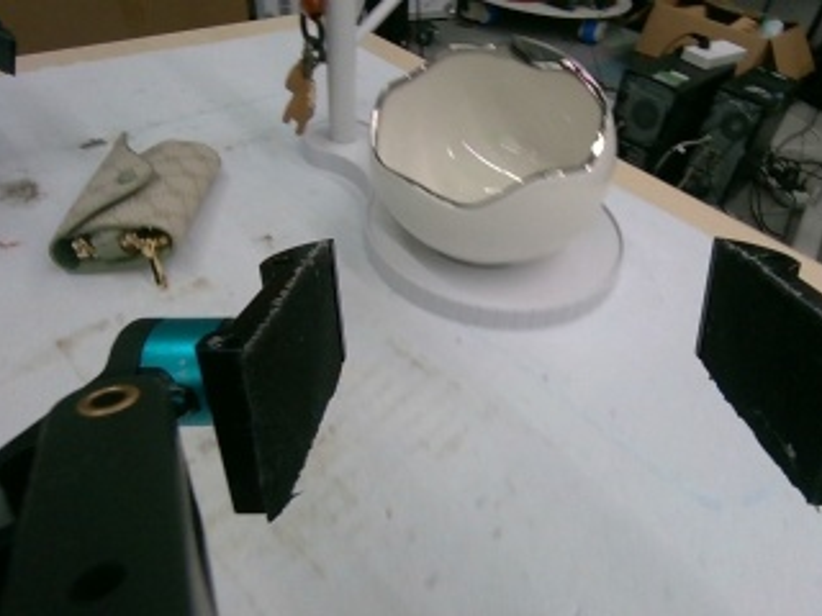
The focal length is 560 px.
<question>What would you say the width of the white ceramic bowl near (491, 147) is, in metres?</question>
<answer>0.127 m</answer>
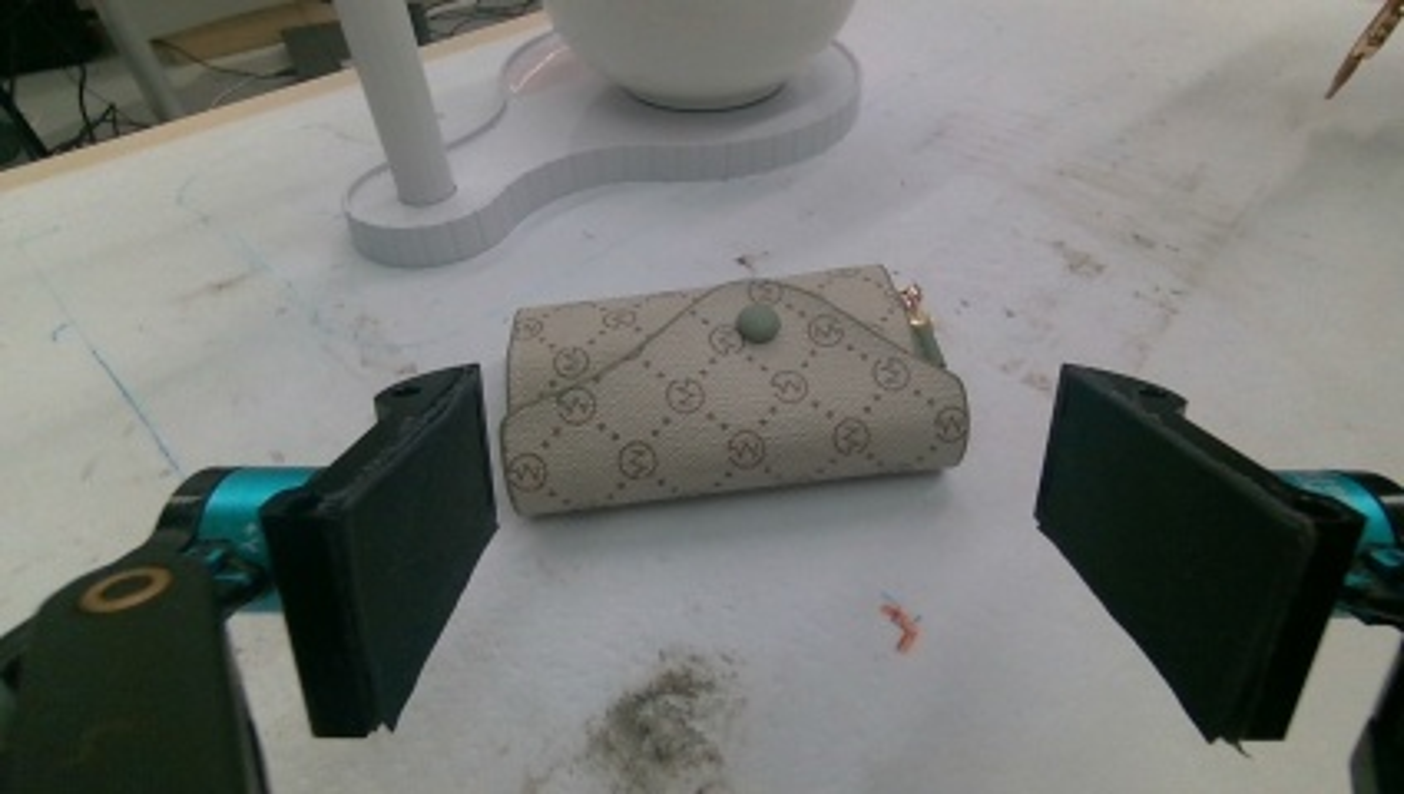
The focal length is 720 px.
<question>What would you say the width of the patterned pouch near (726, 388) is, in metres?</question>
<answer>0.051 m</answer>
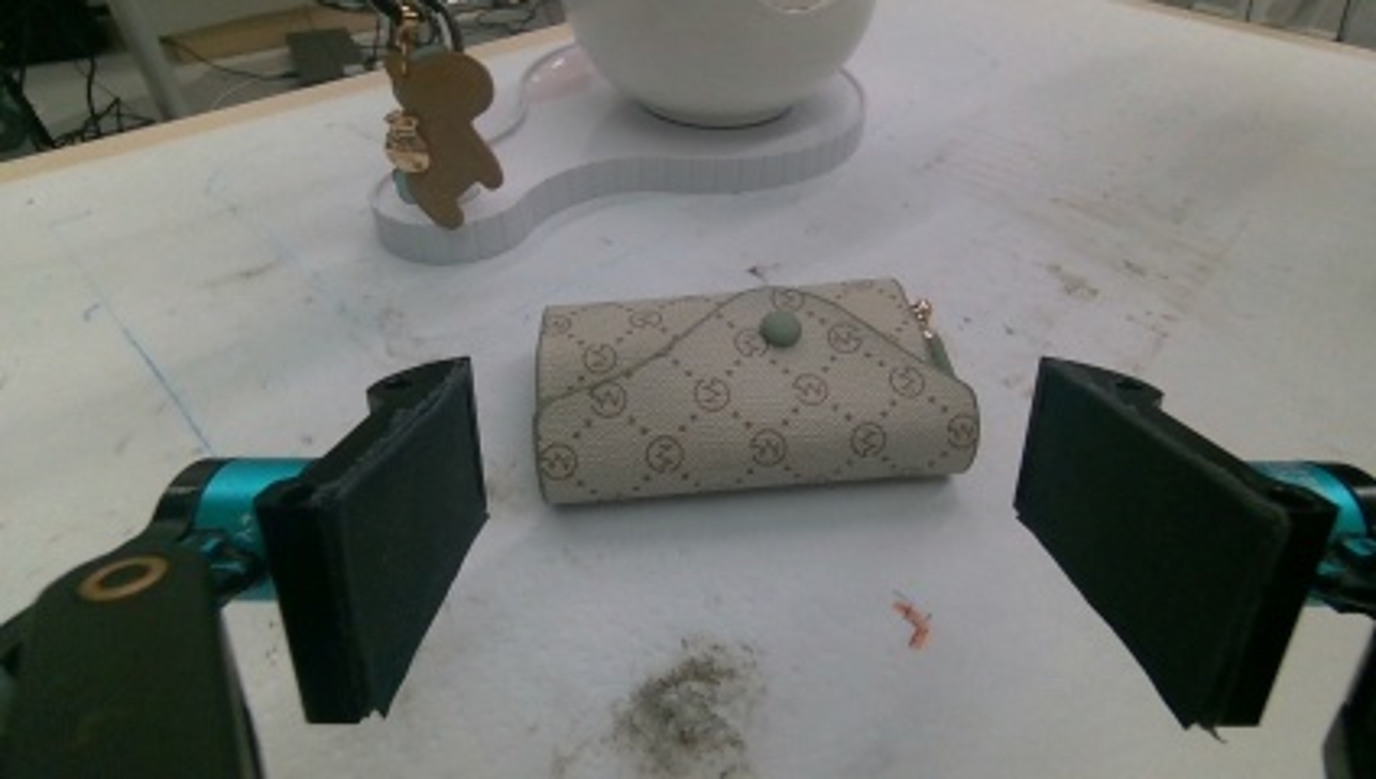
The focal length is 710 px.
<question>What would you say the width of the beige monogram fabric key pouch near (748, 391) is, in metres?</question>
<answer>0.050 m</answer>
